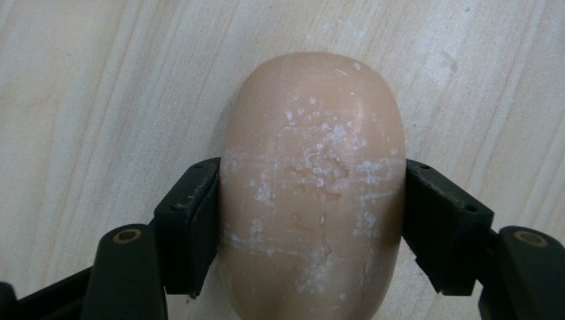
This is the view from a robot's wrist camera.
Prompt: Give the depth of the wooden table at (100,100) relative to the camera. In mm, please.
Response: 107 millimetres

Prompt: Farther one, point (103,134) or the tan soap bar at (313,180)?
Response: point (103,134)

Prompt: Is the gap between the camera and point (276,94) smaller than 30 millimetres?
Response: no

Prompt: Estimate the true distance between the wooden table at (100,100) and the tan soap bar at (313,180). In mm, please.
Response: 87 millimetres

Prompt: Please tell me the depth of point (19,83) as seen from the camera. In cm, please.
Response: 10.6 centimetres

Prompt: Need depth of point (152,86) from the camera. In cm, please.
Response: 10.7 centimetres

